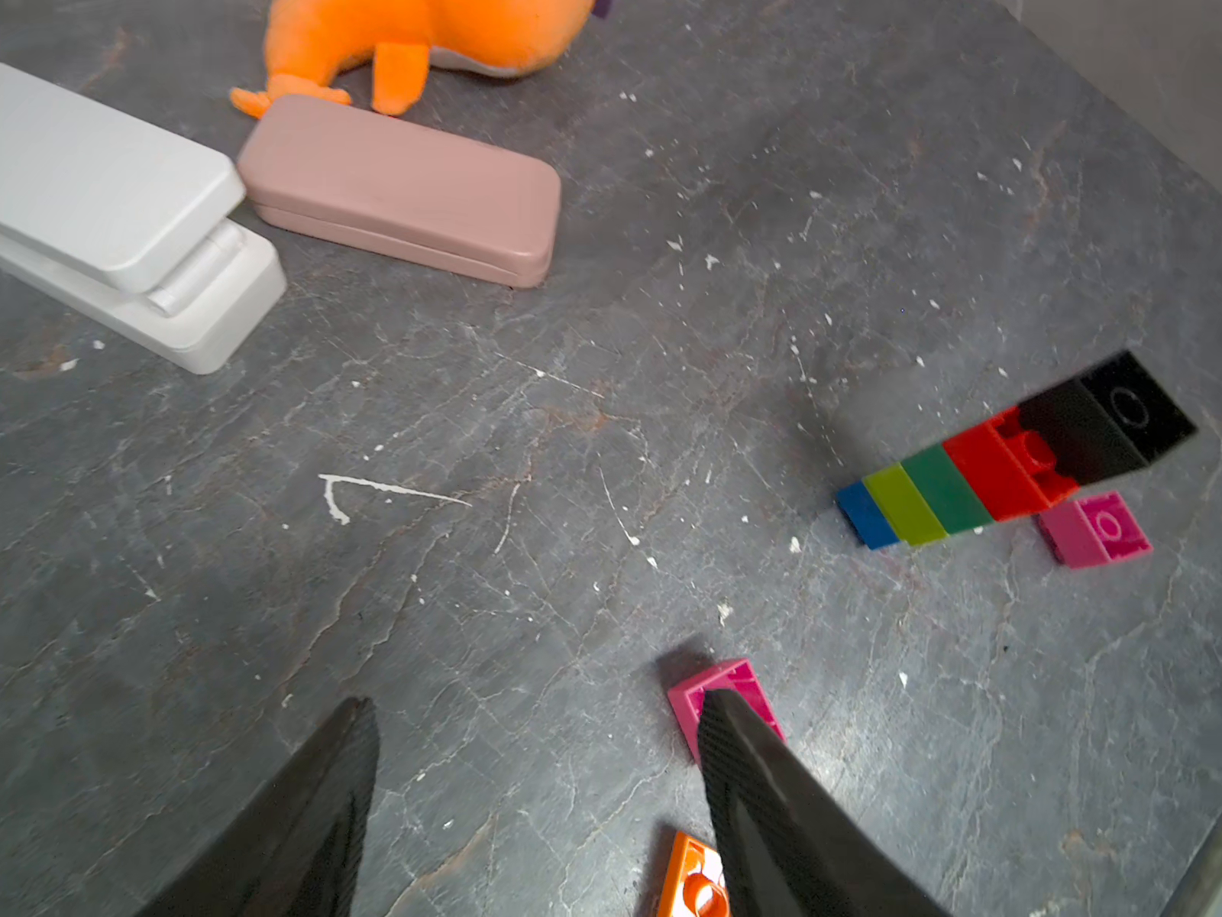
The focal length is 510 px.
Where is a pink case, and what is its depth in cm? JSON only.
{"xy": [350, 176], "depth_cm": 26.0}
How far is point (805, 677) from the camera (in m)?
0.231
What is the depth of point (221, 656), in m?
0.199
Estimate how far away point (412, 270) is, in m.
0.280
